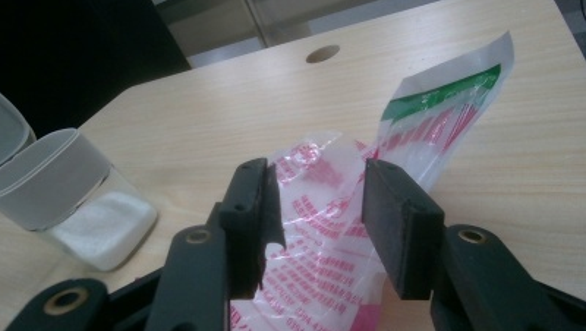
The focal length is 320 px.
In this image, which is closer: the point at (101, 38) or the point at (337, 114)? Answer in a sentence.
Of the point at (101, 38) and the point at (337, 114), the camera is closer to the point at (337, 114).
What's farther from the viewpoint: the point at (268, 314) or the point at (148, 9)? Answer in a sentence.
Comparing how far the point at (268, 314) and the point at (148, 9) are from the camera, the farther is the point at (148, 9).
In this picture, how far from the camera is the point at (192, 236)? Roughly is fine. Answer in a sentence.
The range from the camera to the point at (192, 236) is 3in.
Are the camera and the point at (453, 257) less than 5.7in apart? Yes or no?
yes
